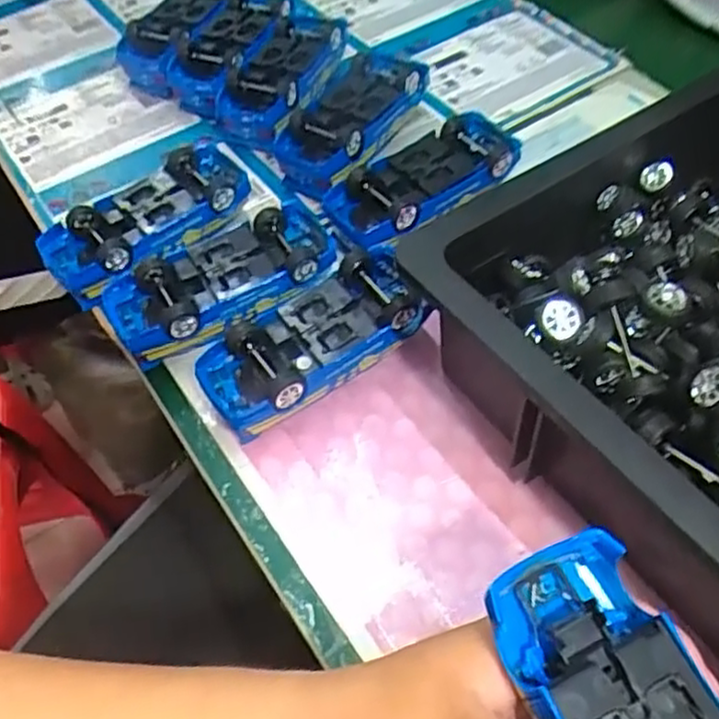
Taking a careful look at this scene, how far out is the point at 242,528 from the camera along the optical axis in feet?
1.175

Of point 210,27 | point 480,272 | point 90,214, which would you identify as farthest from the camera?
point 210,27

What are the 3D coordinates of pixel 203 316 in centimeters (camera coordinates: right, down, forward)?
(-8.5, -2.3, 39.2)

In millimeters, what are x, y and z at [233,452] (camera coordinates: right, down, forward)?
(-67, 49, 383)

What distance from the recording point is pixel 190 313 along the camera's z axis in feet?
1.278

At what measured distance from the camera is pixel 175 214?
446mm

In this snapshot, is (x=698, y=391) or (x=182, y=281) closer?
(x=698, y=391)

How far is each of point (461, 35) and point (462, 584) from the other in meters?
0.536

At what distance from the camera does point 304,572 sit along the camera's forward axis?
342 millimetres

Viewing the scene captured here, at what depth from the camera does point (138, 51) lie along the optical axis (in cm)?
62.7

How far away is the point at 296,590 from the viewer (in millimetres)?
336

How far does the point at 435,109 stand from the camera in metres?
0.603

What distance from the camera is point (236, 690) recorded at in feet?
0.899

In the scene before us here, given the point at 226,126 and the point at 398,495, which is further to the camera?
the point at 226,126

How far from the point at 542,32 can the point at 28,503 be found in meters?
0.887

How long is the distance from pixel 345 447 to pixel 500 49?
1.464ft

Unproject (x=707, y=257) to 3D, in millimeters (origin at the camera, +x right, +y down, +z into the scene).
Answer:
(166, -49, 345)

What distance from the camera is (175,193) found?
0.451 metres

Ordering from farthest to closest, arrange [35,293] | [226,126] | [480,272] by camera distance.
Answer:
1. [35,293]
2. [226,126]
3. [480,272]

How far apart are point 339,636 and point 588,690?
0.128 m

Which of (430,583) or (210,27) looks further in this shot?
(210,27)

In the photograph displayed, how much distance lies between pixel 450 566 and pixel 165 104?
44.5 centimetres

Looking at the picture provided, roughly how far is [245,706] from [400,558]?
0.346 ft
